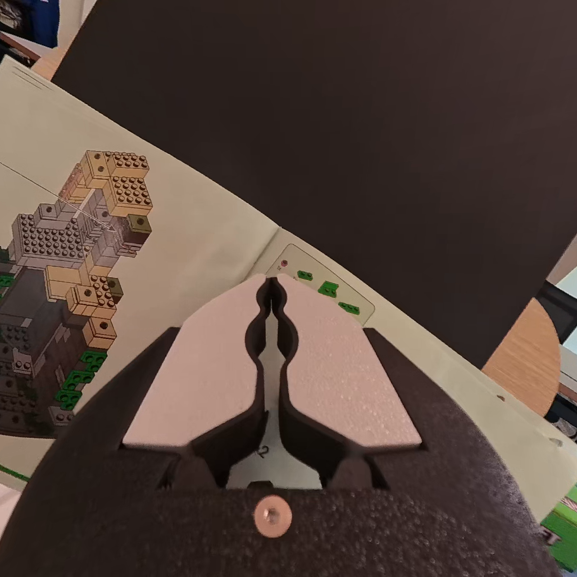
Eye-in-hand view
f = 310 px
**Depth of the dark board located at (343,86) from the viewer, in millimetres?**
165

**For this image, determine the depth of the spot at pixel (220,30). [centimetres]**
17.1

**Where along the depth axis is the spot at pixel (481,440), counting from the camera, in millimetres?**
66

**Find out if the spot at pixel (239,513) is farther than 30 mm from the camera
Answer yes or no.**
yes

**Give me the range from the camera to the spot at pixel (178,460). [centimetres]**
5.9

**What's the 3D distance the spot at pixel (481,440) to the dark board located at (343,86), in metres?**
0.168

